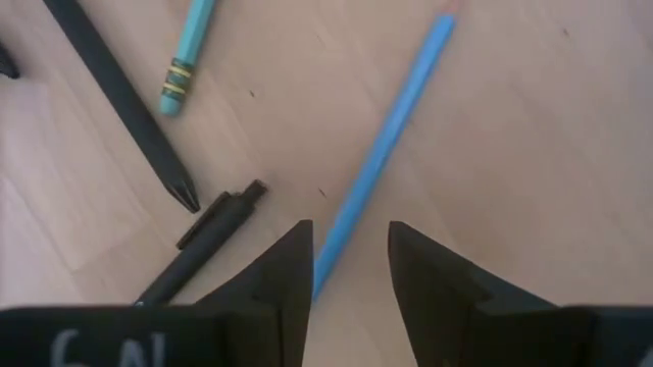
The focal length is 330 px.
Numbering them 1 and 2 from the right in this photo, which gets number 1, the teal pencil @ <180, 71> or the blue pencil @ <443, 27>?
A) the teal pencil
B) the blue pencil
B
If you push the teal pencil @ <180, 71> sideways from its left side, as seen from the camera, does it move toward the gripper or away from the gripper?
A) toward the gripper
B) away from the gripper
A
